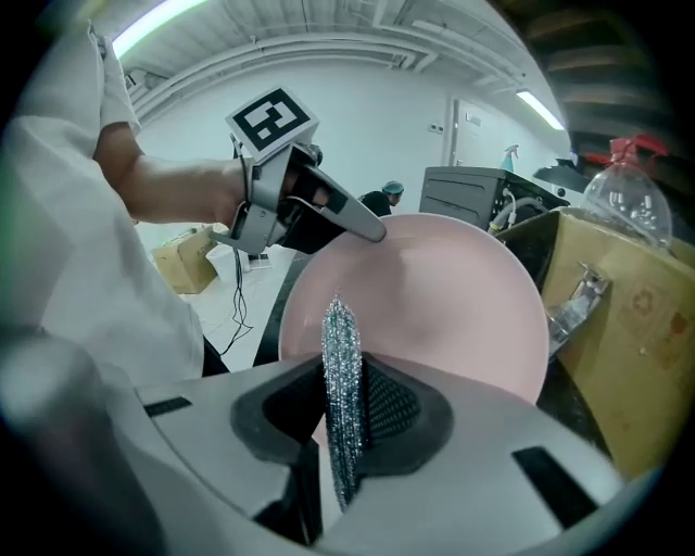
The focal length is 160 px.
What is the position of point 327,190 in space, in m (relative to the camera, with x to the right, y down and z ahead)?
(-0.020, -0.077, 0.143)

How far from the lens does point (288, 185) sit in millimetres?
134

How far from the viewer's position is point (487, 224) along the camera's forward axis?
44.6 centimetres

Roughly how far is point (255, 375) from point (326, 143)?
86.40 inches

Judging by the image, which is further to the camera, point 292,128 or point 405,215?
point 405,215

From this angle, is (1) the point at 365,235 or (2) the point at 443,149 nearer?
(1) the point at 365,235

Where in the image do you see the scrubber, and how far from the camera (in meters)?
(341, 369), 0.081 meters

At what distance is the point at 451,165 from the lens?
1.755m

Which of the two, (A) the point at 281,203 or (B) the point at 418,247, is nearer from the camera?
(A) the point at 281,203

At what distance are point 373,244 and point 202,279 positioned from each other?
2259 millimetres

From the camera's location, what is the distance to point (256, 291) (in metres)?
1.612

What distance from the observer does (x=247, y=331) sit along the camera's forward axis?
118.7 centimetres

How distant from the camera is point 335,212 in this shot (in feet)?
0.491

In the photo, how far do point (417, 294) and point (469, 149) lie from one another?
2737mm

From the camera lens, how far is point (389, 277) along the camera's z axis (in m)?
0.191

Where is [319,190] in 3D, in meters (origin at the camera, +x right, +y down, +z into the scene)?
(-0.027, -0.077, 0.142)

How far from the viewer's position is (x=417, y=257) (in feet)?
0.590

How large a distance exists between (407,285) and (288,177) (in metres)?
0.167
